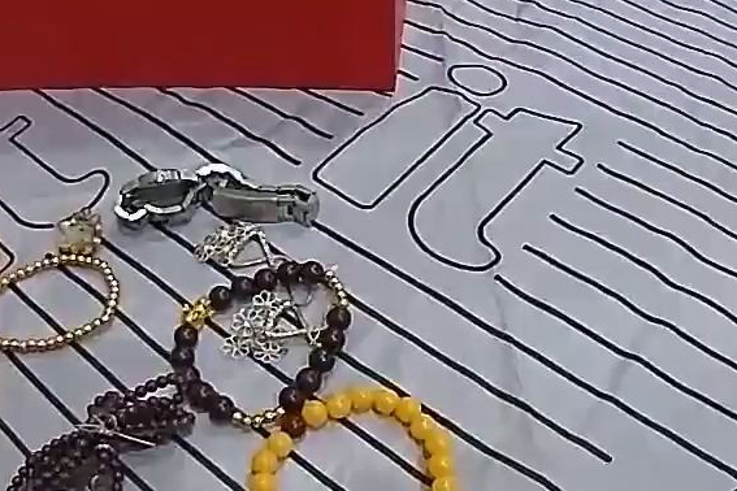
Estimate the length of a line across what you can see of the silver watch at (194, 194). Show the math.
Physical span ≈ 7.5 cm
Opposite edges: (118, 196), (316, 193)
Span in the image = √((316 − 118)² + (196 − 193)²) = 198 px
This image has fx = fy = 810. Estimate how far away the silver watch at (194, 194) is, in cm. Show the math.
Depth = focal length × physical span ÷ span in the image = 810 × 7.5 ÷ 198 = 30.7 cm
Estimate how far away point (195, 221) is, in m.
0.295
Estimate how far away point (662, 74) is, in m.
0.354
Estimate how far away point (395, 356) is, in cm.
25.5
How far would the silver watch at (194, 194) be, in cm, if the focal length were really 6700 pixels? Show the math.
Depth = focal length × physical span ÷ span in the image = 6700 × 7.5 ÷ 198 = 253.8 cm
